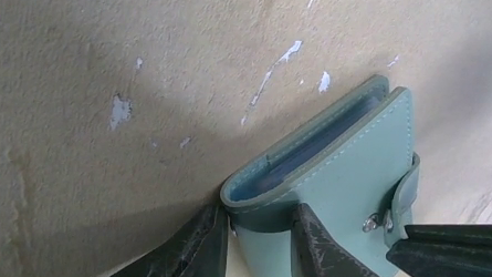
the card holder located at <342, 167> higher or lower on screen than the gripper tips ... higher
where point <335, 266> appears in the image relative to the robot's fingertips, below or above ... below
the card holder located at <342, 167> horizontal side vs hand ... right
